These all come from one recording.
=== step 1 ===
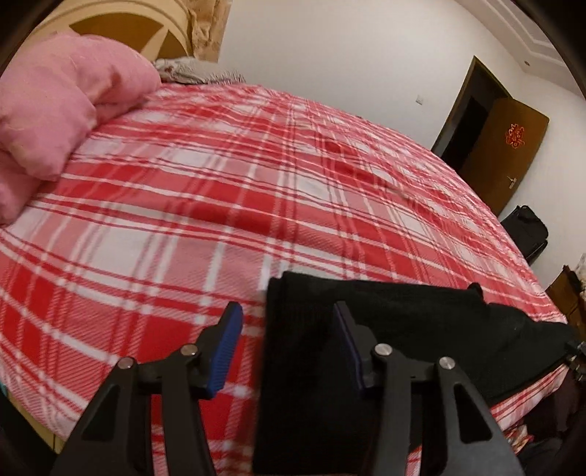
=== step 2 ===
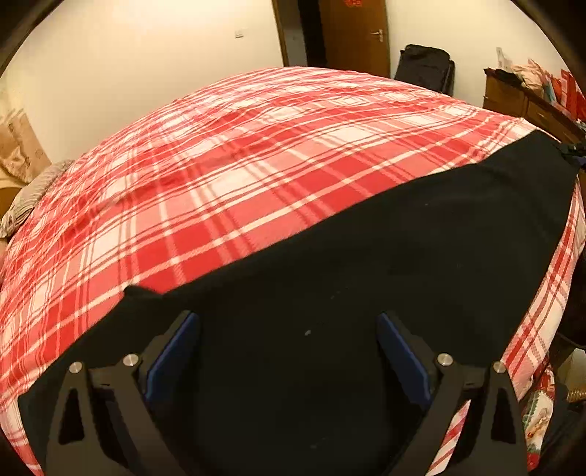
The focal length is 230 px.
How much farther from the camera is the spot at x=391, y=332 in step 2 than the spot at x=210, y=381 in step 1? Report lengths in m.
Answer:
0.024 metres
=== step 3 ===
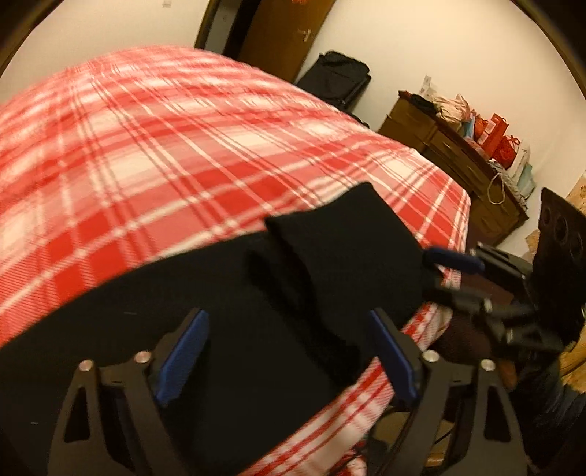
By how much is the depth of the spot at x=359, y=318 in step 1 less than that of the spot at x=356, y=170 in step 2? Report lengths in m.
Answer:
0.063 metres
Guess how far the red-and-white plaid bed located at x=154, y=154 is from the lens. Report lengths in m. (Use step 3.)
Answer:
~0.208 metres
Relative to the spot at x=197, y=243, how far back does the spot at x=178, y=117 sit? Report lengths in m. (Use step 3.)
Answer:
~0.111 metres
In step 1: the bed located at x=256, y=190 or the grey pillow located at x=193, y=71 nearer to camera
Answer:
the bed
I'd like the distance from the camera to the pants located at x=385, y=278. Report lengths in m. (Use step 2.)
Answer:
~0.123 metres
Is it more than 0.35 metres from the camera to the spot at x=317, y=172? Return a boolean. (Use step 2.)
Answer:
false
